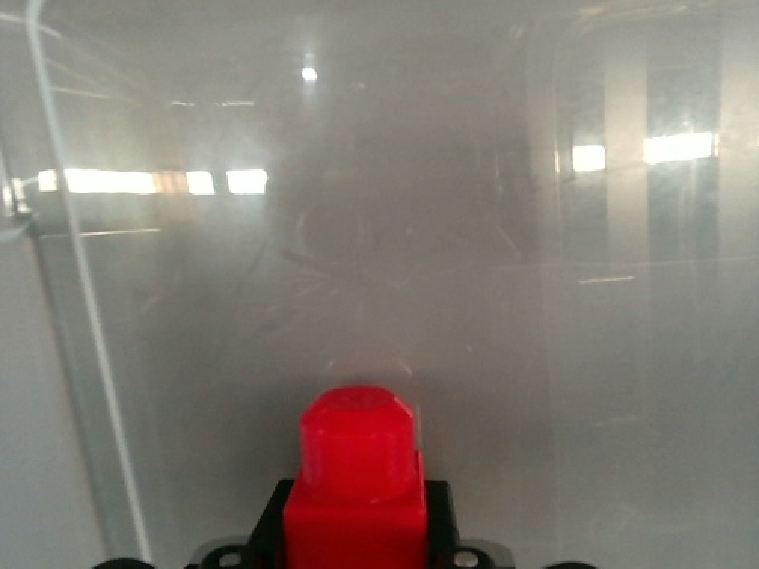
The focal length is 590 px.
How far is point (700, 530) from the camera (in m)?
0.17
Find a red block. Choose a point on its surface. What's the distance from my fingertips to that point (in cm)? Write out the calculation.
Where the fingertips would meet: pixel (361, 538), depth ≈ 16.4 cm
Red block: pixel (356, 453), depth ≈ 12.7 cm
Forward = object depth − fingertip depth = 12.7 − 16.4 = -3.7 cm
Right of the fingertips ≈ 0.1 cm
Down from the fingertips ≈ -3.3 cm
Distance = √(forward² + right² + down²) = √((-3.7)² + 0.1² + (-3.3)²) = 5.0 cm
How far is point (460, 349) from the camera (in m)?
0.16
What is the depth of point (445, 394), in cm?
15.8
